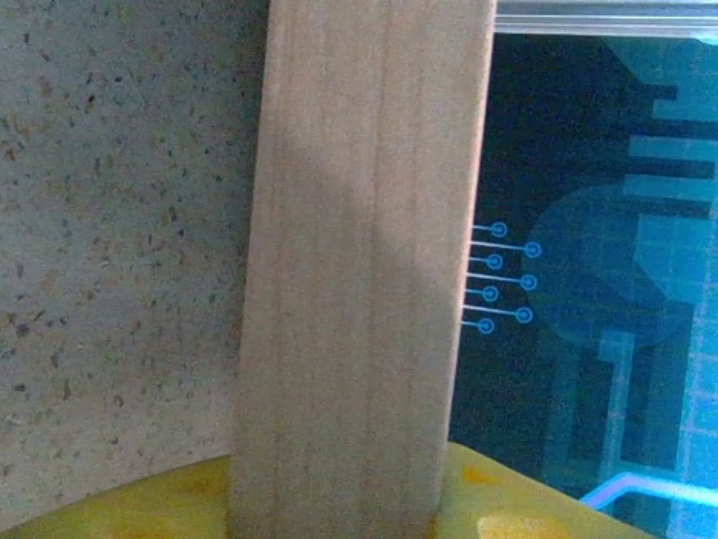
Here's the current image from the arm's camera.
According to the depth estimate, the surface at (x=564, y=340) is 0.66 meters from the camera.
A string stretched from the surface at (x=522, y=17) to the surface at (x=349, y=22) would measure 0.69 meters.
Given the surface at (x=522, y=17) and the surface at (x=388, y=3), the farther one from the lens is the surface at (x=522, y=17).
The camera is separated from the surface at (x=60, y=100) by 0.11 meters.
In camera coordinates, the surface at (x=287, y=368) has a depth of 0.07 meters.
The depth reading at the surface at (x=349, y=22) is 0.07 meters.
